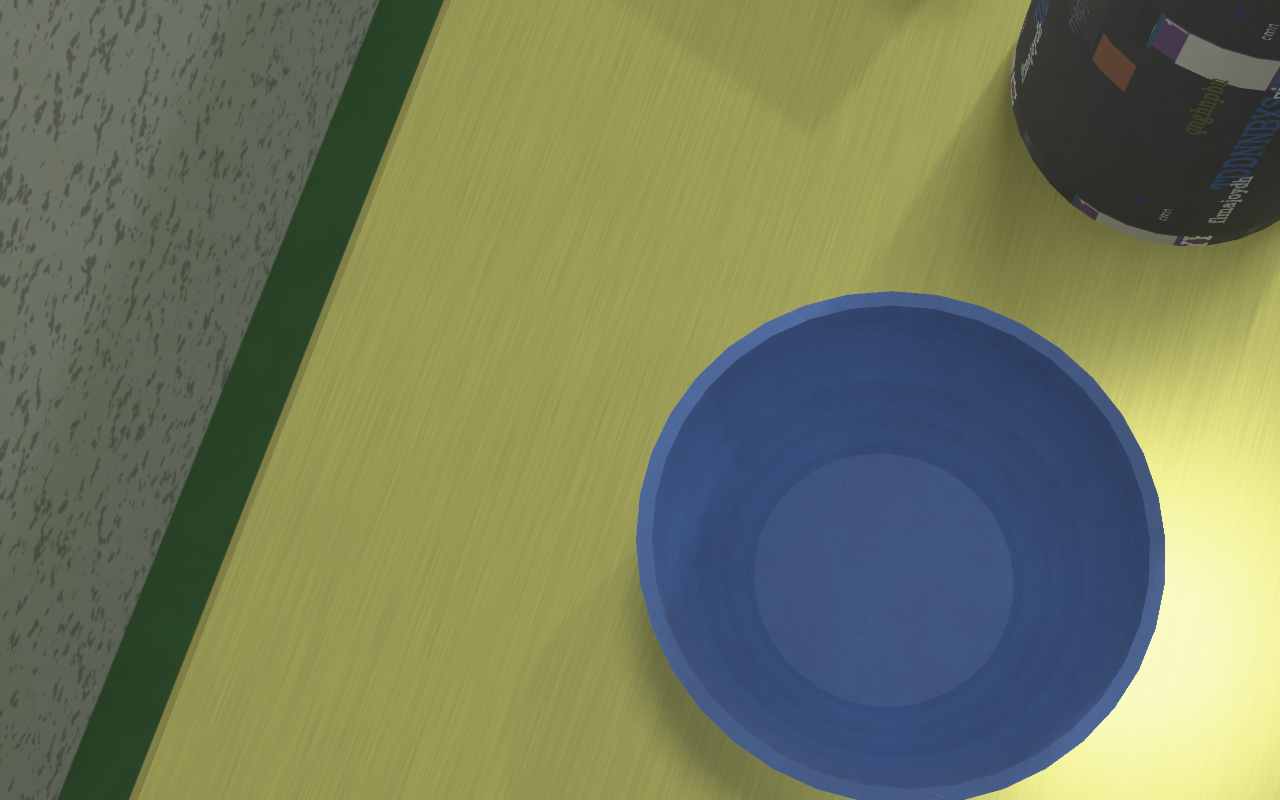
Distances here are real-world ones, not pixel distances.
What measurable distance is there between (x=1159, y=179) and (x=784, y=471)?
94 mm

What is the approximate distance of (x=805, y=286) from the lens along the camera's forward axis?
51.5 cm

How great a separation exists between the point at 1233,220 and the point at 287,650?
0.690 ft

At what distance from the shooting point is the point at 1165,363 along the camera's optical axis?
511 mm

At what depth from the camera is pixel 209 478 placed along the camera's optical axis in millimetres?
1249

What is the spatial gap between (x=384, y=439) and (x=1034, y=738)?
5.69 inches

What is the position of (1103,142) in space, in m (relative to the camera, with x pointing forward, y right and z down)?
(0.485, 0.091, -0.051)

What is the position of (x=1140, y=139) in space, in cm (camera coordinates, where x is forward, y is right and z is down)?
(47.4, 9.7, -5.0)

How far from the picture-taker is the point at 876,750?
47.2 cm

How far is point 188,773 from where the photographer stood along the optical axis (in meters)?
0.482

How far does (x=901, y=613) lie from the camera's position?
0.490 m

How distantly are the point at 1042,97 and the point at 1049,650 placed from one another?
112 mm

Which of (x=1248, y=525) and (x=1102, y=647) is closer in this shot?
(x=1102, y=647)

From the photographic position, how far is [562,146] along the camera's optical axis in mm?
525

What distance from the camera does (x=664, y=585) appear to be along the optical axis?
466mm

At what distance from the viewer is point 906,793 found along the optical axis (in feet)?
1.472

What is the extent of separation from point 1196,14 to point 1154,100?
35mm

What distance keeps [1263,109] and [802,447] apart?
0.113 metres

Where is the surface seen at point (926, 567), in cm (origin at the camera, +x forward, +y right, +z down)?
(49.3, 5.7, 3.4)
